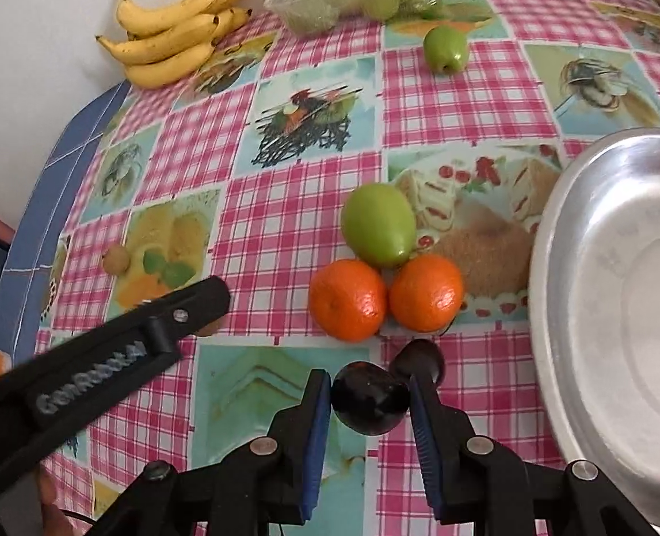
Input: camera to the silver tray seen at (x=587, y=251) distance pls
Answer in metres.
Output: 0.154 metres
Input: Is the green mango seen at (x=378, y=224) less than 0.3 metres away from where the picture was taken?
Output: Yes
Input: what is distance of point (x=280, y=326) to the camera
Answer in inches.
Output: 8.0 inches
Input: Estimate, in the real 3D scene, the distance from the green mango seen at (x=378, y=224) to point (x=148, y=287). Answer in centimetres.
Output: 19.6 centimetres
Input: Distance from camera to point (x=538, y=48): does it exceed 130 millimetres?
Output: Yes
